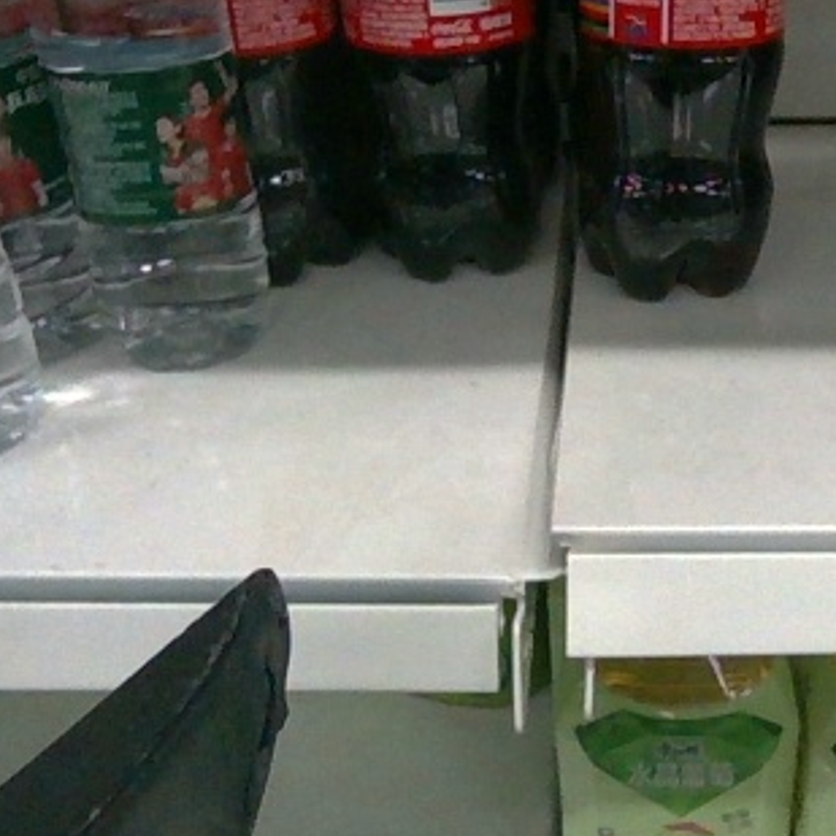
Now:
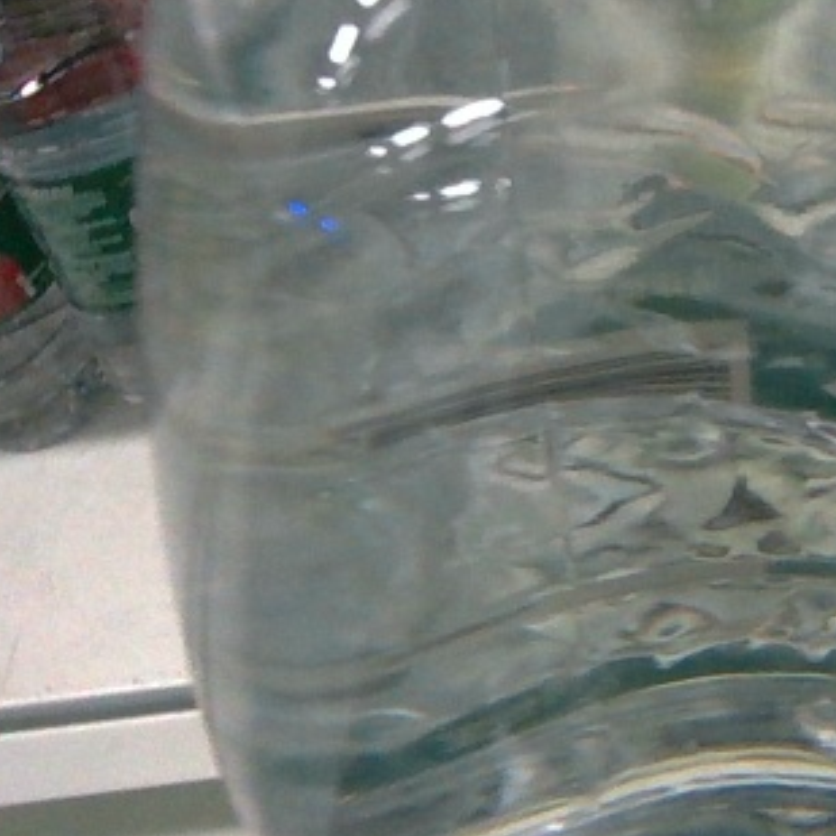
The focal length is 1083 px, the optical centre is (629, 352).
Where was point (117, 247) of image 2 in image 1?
[138, 155]
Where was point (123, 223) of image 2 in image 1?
[148, 128]
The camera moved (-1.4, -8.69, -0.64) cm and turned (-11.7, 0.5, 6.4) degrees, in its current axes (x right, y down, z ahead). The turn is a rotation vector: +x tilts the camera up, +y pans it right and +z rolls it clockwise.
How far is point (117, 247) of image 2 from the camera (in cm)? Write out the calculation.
Same point in image 1: (138, 155)
Lens distortion: small
Corrected for the turn = (138, 155) rotated by (11.7, -0.5, -6.4) degrees = (66, -25)
Disparity in y = -25 - 247 = -272 px
Pixels from centre = -25 - 352 = -377 px
Depth = (focal length × move down - pixels from centre × move ahead) / disparity = (1083 × (-8.69) - (-377) × (-0.64)) / (-272) = (-9411.27 - 241.28) / (-272) = -9652.55 / (-272) = 35.5 cm
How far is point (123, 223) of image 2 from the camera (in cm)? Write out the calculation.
Same point in image 1: (148, 128)
Lens distortion: small
Corrected for the turn = (148, 128) rotated by (11.7, -0.5, -6.4) degrees = (70, -56)
Disparity in y = -56 - 223 = -279 px
Pixels from centre = -56 - 352 = -408 px
Depth = (focal length × move down - pixels from centre × move ahead) / disparity = (1083 × (-8.69) - (-408) × (-0.64)) / (-279) = (-9411.27 - 261.12) / (-279) = -9672.39 / (-279) = 34.7 cm
